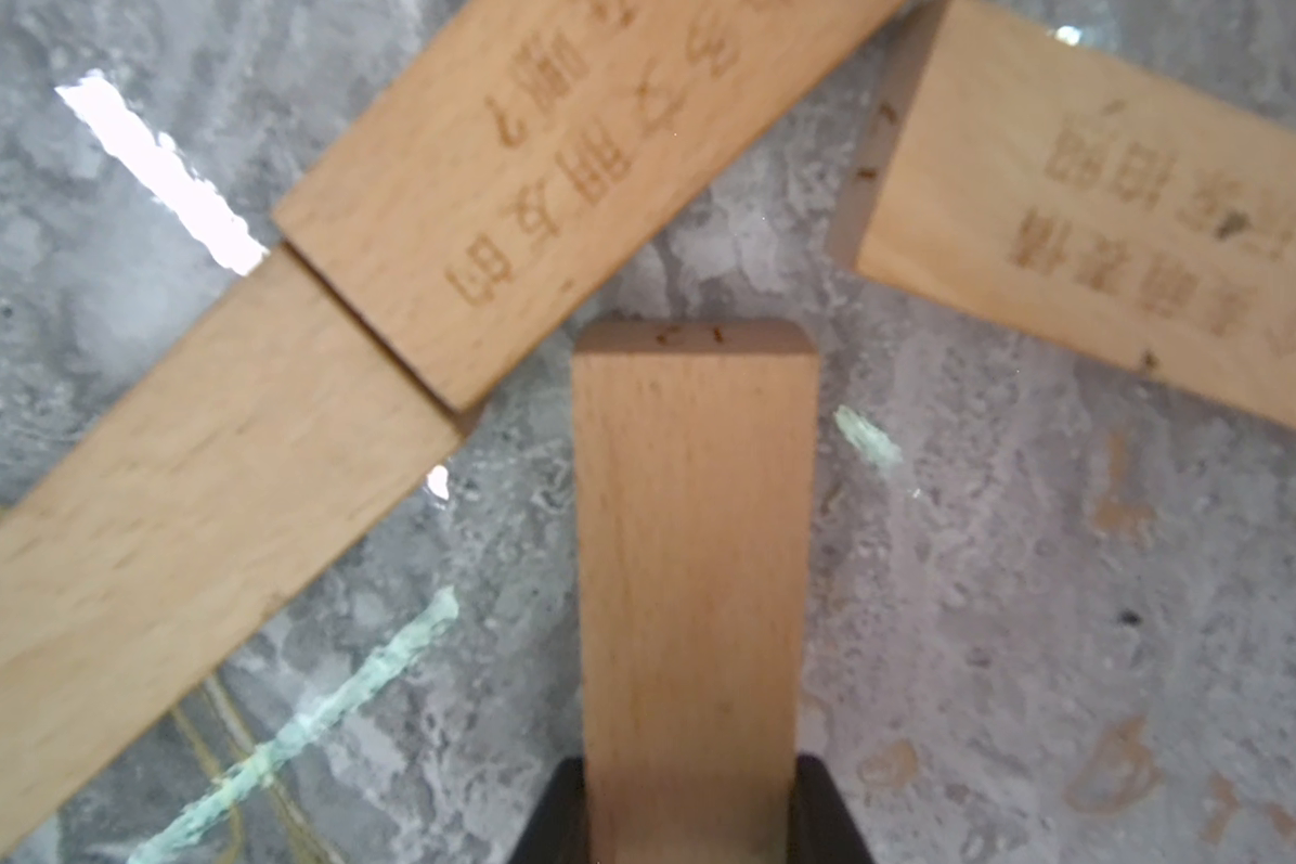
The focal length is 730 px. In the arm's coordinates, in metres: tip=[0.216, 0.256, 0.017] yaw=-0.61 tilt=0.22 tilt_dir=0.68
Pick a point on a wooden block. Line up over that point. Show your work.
Wooden block: at (1066, 197)
Going straight down, the gripper lands at: (684, 803)
Error right in the image ≈ 0.034 m
Error up in the image ≈ 0.071 m
Image right, in the arm's axes = (cos(yaw), sin(yaw)) = (cos(-0.61), sin(-0.61)) = (0.820, -0.573)
Image up, in the arm's axes = (-sin(yaw), cos(yaw)) = (0.573, 0.820)
Move = error right × image right + error up × image up = 0.034 × (0.820, -0.573) + 0.071 × (0.573, 0.820) = (0.069, 0.039) m
Goal = tip + move = (0.216, 0.256) + (0.069, 0.039) = (0.285, 0.295) m
Distance to move = √(0.069² + 0.039²) = 0.079 m
Lined up already (within 0.02 m)? 0.079 ≥ 0.02, so no
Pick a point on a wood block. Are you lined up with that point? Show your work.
Wood block: at (280, 428)
Going straight down, the gripper lands at: (684, 803)
Error right in the image ≈ -0.041 m
Error up in the image ≈ 0.050 m
Image right, in the arm's axes = (cos(yaw), sin(yaw)) = (cos(-0.61), sin(-0.61)) = (0.820, -0.573)
Image up, in the arm's axes = (-sin(yaw), cos(yaw)) = (0.573, 0.820)
Move = error right × image right + error up × image up = -0.041 × (0.820, -0.573) + 0.050 × (0.573, 0.820) = (-0.005, 0.064) m
Goal = tip + move = (0.216, 0.256) + (-0.005, 0.064) = (0.211, 0.320) m
Distance to move = √((-0.005)² + 0.064²) = 0.064 m
Lined up (within 0.02 m)? 0.064 ≥ 0.02, so no
